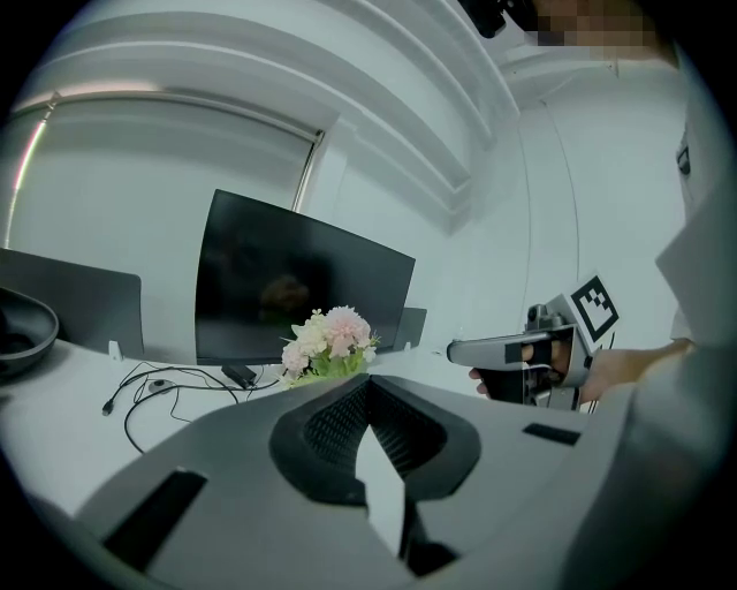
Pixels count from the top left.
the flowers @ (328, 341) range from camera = 24.1 cm
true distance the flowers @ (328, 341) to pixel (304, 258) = 22.2 cm
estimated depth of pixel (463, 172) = 105.0 cm
